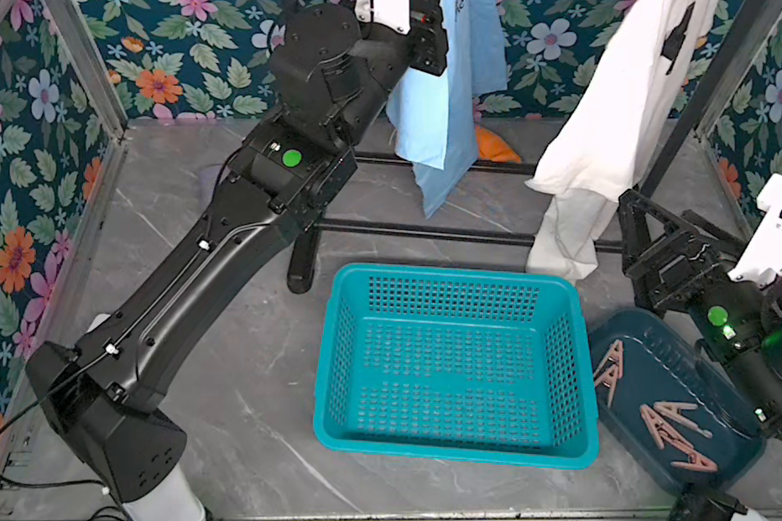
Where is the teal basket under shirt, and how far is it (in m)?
(493, 374), 0.902 m
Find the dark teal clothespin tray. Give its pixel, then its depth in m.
(655, 384), 0.890 m
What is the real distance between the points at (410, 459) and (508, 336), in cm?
23.5
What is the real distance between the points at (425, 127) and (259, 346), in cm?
47.5
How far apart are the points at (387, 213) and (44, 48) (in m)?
0.643
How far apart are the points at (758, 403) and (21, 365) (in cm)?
98.6
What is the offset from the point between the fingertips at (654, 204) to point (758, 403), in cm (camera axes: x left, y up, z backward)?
-1.9, -14.1, 12.9
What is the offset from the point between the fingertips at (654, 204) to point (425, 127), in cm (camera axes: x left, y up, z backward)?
21.0, 8.0, -7.7
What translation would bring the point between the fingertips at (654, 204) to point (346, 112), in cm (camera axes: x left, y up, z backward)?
28.7, 7.9, 7.4
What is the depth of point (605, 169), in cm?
72.6
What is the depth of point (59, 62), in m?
1.076
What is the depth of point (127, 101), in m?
1.226
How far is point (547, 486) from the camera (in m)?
0.812
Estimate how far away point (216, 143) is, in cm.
120.0
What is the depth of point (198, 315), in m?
0.456
